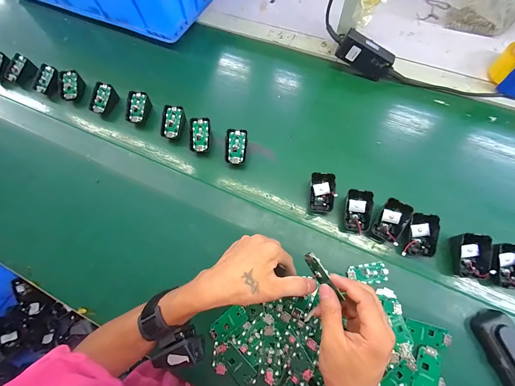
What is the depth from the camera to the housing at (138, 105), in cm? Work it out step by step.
Opposite edges: (138, 91), (139, 125)
Actual size across the line of sight ≈ 7.5 cm
Size in pixels = √((139 - 138)² + (125 - 91)²) = 34 px
Focal length ≈ 240 px
Depth = focal length × actual size / size in pixels = 240 × 7.5 / 34 = 52.9 cm
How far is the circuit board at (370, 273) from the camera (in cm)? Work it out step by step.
Opposite edges: (347, 276), (389, 271)
Actual size across the line of sight ≈ 6.9 cm
Size in pixels = √((389 - 347)² + (276 - 271)²) = 42 px
Depth = focal length × actual size / size in pixels = 240 × 6.9 / 42 = 39.4 cm
